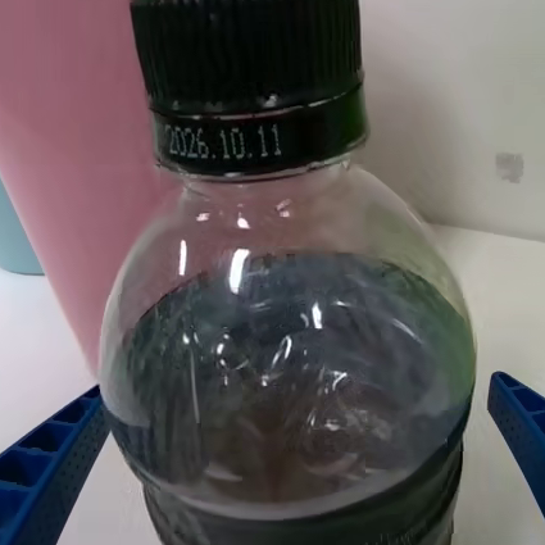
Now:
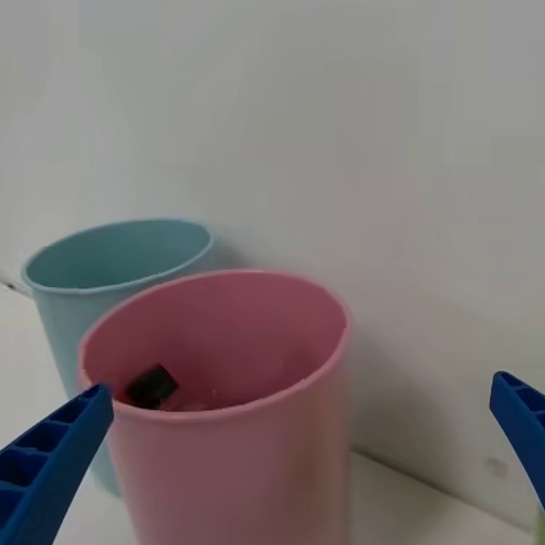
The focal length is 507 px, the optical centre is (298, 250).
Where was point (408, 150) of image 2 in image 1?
out of view
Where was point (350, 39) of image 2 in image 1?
out of view
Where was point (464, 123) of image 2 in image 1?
out of view
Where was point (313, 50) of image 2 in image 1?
out of view
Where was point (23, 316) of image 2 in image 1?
out of view
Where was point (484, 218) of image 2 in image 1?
out of view
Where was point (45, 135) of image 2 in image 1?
out of view
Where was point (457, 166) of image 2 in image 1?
out of view
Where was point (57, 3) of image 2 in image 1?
out of view
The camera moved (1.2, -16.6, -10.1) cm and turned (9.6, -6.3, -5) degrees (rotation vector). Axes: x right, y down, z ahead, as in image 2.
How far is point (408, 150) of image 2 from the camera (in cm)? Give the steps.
Match in image 1: out of view, so can't triangulate
Depth by eye ≈ 35.7 cm
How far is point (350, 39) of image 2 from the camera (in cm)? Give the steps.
Match in image 1: out of view, so can't triangulate
Depth by eye ≈ 35.3 cm
